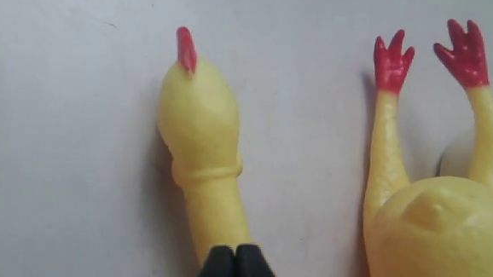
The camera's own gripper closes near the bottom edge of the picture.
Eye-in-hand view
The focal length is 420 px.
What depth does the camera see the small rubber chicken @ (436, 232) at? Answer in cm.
19.9 centimeters
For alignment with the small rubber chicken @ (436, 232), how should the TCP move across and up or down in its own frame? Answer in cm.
9.6 centimeters right and 2.8 centimeters down
